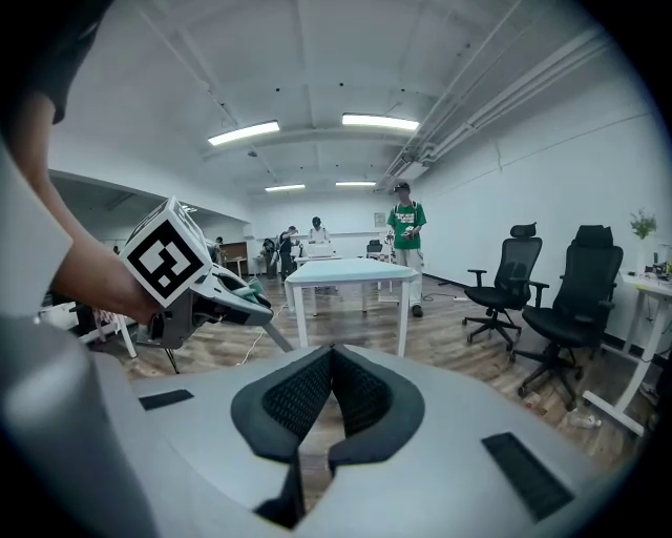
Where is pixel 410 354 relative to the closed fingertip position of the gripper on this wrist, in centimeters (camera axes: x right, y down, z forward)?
(64.2, 68.6, 105.1)

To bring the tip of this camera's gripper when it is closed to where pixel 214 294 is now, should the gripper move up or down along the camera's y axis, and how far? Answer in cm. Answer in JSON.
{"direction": "up", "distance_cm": 2.3}

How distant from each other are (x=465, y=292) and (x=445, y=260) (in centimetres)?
233.0

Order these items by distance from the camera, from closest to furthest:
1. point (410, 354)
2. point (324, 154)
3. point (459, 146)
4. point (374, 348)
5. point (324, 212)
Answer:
point (410, 354) → point (374, 348) → point (459, 146) → point (324, 154) → point (324, 212)

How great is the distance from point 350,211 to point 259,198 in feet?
10.918

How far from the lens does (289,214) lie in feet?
17.632

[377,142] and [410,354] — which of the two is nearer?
[410,354]

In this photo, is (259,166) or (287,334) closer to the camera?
(287,334)

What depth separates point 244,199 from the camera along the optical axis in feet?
15.726

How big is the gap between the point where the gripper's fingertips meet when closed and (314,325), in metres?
1.854

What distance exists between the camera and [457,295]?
231.8 centimetres

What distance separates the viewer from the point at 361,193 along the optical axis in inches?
211.91

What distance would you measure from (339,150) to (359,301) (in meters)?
3.581

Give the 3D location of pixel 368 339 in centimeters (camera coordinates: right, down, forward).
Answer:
(33.2, 72.1, 146.1)

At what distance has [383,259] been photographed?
3030 millimetres

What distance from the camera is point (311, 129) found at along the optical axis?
2616 millimetres

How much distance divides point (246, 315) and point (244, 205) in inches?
231.72

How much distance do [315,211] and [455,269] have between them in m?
4.558

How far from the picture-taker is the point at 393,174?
382.9cm

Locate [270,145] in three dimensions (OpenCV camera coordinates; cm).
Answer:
(-137.4, -260.8, 279.2)

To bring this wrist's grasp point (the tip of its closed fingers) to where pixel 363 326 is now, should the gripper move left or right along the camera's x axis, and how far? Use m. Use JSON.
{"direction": "right", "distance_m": 0.346}

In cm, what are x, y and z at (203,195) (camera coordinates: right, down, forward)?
(-313.2, -169.0, 296.7)

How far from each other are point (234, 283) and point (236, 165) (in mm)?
4930

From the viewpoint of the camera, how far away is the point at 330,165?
414.3 centimetres

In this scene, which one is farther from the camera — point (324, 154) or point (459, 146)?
point (324, 154)

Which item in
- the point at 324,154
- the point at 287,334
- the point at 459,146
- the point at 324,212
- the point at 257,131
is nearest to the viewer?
the point at 287,334

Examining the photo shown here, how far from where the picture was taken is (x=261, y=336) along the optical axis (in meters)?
1.550
